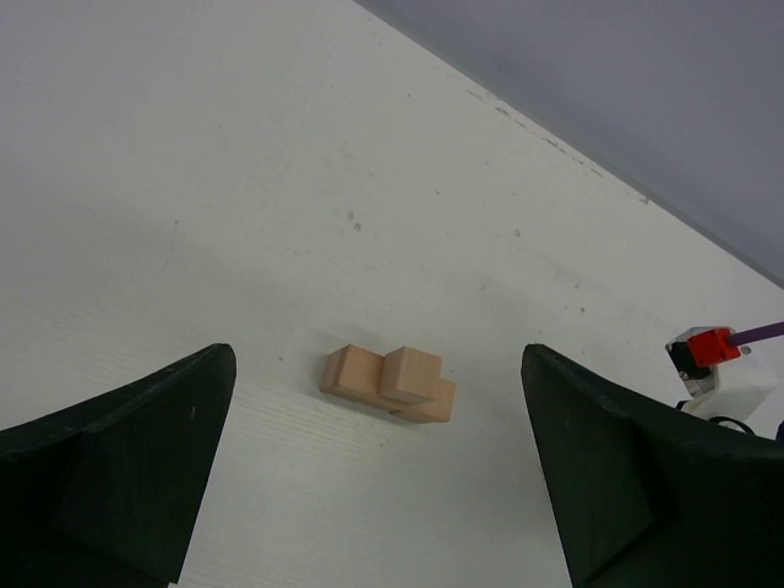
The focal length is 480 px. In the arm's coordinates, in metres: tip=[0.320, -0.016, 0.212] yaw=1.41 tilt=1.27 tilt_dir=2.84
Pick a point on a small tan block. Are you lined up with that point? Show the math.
Small tan block: at (409, 374)
Spot straight below the gripper: (254, 442)
Gap right in the picture ≈ 0.085 m
Gap up in the picture ≈ 0.041 m
Picture right, in the arm's axes = (cos(yaw), sin(yaw)) = (cos(1.41), sin(1.41)) = (0.160, 0.987)
Picture up, in the arm's axes = (-sin(yaw), cos(yaw)) = (-0.987, 0.160)
Move = gap right × picture right + gap up × picture up = 0.085 × (0.160, 0.987) + 0.041 × (-0.987, 0.160) = (-0.027, 0.090) m
Target = tip + move = (0.320, -0.016) + (-0.027, 0.090) = (0.293, 0.074) m
Distance to move = √((-0.027)² + 0.090²) = 0.094 m
Lined up (within 0.02 m)? 0.094 ≥ 0.02, so no
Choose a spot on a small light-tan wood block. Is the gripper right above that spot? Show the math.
Small light-tan wood block: at (352, 374)
Spot straight below the gripper: (254, 442)
Gap right in the picture ≈ 0.055 m
Gap up in the picture ≈ 0.044 m
Picture right, in the arm's axes = (cos(yaw), sin(yaw)) = (cos(1.41), sin(1.41)) = (0.160, 0.987)
Picture up, in the arm's axes = (-sin(yaw), cos(yaw)) = (-0.987, 0.160)
Move = gap right × picture right + gap up × picture up = 0.055 × (0.160, 0.987) + 0.044 × (-0.987, 0.160) = (-0.035, 0.061) m
Target = tip + move = (0.320, -0.016) + (-0.035, 0.061) = (0.285, 0.045) m
Distance to move = √((-0.035)² + 0.061²) = 0.070 m
Lined up (within 0.02 m)? 0.070 ≥ 0.02, so no
